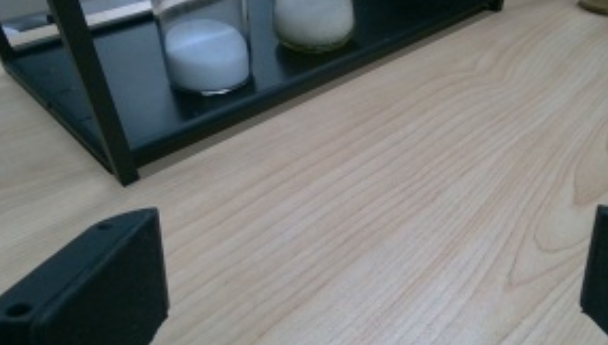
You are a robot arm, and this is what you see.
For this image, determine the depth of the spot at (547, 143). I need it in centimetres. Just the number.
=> 26.8
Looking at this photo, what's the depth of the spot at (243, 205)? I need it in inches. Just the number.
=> 9.1
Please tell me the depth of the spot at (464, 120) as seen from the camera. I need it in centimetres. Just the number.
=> 29.2
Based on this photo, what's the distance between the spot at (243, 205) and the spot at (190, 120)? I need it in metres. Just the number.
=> 0.074
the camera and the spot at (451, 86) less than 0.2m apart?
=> nope
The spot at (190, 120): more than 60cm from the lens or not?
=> nope
